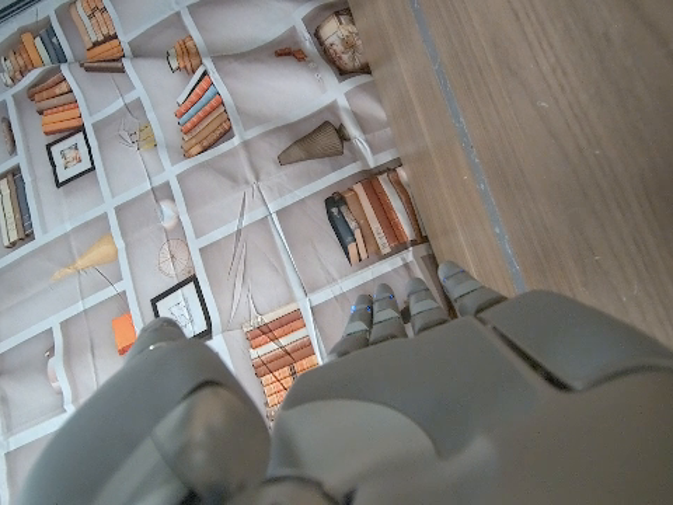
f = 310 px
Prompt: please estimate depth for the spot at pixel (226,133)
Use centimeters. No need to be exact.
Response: Approximately 61 centimeters.

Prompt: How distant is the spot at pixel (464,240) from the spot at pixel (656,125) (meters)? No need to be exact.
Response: Approximately 0.24 meters.

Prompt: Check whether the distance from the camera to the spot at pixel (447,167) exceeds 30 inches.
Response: No.

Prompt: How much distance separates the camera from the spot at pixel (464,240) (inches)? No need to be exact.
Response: Approximately 14 inches.

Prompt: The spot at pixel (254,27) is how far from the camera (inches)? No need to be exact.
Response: Approximately 26 inches.

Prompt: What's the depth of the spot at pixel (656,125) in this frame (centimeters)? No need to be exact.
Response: Approximately 12 centimeters.

